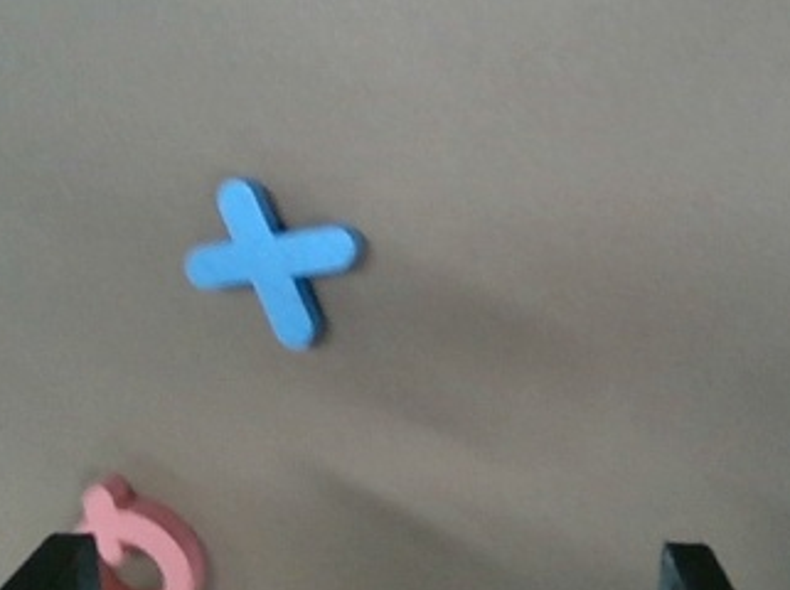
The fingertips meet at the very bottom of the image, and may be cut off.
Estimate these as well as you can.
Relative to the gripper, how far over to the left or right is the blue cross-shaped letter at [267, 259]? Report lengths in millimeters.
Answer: left: 27 mm
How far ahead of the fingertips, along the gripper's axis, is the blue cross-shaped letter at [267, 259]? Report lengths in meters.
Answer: 0.044 m
